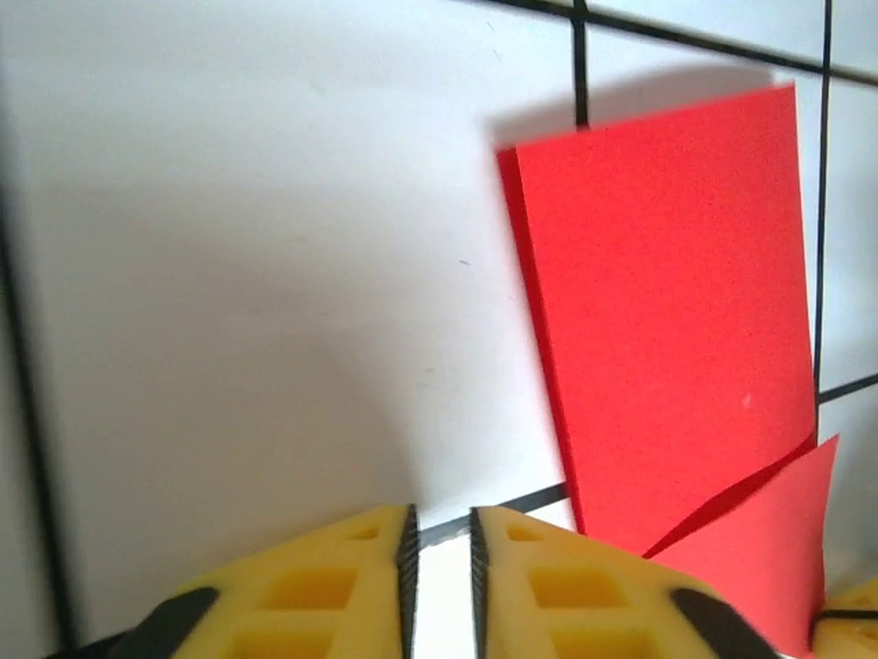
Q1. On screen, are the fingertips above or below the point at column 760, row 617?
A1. above

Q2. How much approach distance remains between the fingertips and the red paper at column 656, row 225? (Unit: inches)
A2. roughly 2 in

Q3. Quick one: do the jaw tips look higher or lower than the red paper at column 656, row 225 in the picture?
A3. lower

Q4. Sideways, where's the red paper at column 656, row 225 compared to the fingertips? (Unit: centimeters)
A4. 5 cm right

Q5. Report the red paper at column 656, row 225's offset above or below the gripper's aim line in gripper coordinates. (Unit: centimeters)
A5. 4 cm up

